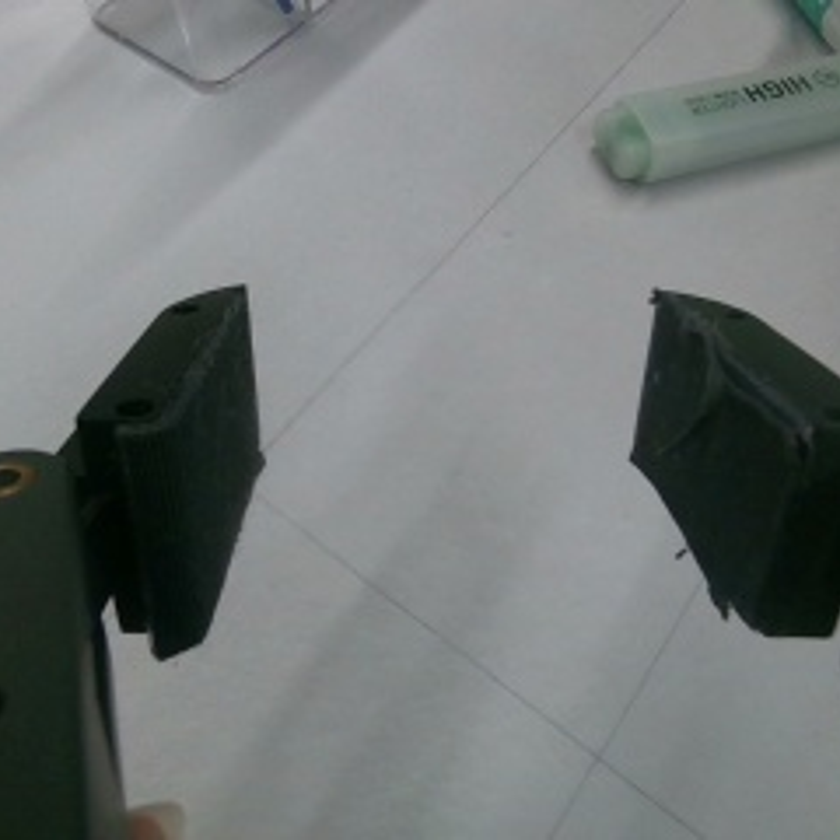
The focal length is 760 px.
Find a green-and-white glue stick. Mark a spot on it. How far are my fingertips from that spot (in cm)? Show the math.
Where the fingertips would meet: pixel (432, 387), depth ≈ 10.8 cm
Green-and-white glue stick: pixel (684, 131), depth ≈ 19.6 cm
Forward = object depth − fingertip depth = 19.6 − 10.8 = 8.8 cm
Right of the fingertips ≈ 6.9 cm
Down from the fingertips ≈ -7.0 cm
Distance = √(forward² + right² + down²) = √(8.8² + 6.9² + (-7.0)²) = 13.2 cm
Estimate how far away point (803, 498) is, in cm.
7.9
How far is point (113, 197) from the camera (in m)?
0.206
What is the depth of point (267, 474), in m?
0.169
